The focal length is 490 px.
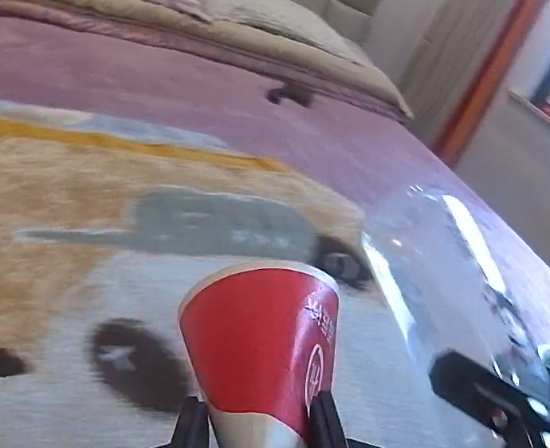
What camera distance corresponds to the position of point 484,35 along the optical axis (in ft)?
7.283

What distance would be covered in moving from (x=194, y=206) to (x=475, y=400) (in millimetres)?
227

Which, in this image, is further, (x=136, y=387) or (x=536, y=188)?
(x=536, y=188)

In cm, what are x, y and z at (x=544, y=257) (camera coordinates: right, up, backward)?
(119.2, -11.5, -194.4)

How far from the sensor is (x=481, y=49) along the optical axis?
223.4 cm

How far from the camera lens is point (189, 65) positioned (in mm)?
1356

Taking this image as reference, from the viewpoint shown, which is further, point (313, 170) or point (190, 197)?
point (313, 170)

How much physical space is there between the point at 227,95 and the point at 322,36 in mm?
743

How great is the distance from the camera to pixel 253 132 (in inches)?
42.62

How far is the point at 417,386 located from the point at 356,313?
0.062 metres

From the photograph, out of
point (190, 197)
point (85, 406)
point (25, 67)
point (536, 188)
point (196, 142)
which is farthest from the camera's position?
point (536, 188)

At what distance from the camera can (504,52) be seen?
2175mm

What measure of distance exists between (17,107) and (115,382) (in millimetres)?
260

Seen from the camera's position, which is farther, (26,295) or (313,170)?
(313,170)

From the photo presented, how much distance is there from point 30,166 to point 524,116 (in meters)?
2.341

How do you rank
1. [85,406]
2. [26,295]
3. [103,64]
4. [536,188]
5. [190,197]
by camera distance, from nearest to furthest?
[85,406] → [26,295] → [190,197] → [103,64] → [536,188]

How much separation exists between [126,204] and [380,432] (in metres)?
0.202

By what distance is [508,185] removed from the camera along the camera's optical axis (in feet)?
7.096

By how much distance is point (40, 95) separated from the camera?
825 millimetres

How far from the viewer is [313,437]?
99 mm

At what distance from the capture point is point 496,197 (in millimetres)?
2203

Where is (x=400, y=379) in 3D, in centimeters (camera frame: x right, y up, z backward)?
(7.6, -9.2, -27.8)

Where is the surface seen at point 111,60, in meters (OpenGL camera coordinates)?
(-0.399, 0.415, -1.128)
